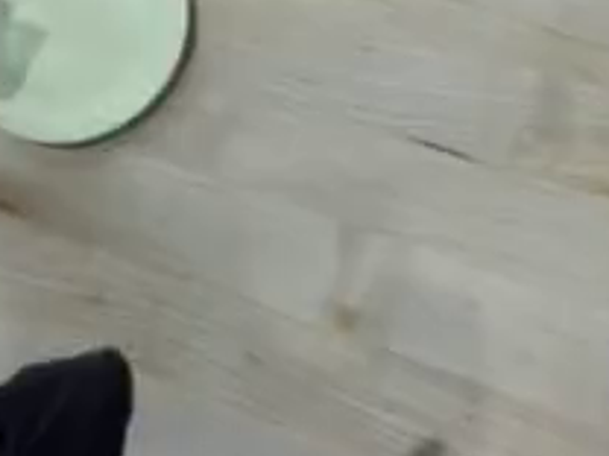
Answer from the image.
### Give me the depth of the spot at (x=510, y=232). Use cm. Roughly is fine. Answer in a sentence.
It's 45cm away.

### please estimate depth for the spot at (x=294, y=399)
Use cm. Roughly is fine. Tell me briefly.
Somewhere near 45cm.

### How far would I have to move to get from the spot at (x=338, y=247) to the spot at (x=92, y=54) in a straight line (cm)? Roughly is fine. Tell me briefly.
Somewhere around 15cm.

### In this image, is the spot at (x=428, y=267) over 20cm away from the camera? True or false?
true

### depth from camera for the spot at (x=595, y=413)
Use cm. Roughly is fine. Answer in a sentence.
The spot at (x=595, y=413) sits about 42cm away.

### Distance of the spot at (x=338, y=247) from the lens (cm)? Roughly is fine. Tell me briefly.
Around 46cm.

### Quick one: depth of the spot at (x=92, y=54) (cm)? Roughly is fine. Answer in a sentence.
The depth is 51cm.

